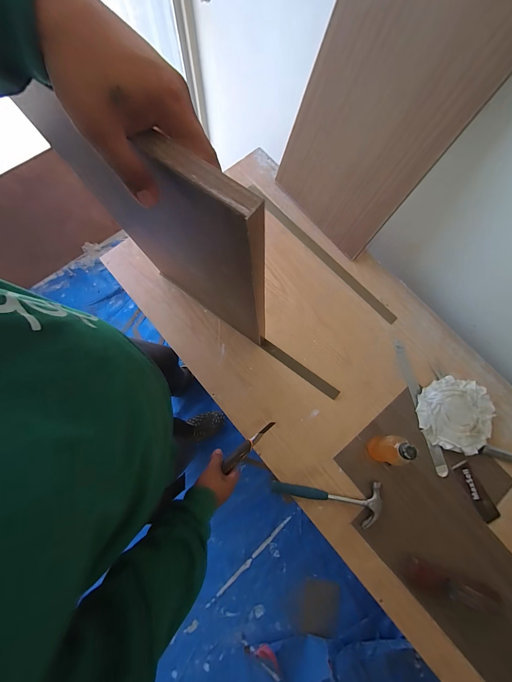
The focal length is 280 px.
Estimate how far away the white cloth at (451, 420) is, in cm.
69.0
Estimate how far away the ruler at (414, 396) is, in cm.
70.6
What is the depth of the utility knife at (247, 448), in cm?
61.6
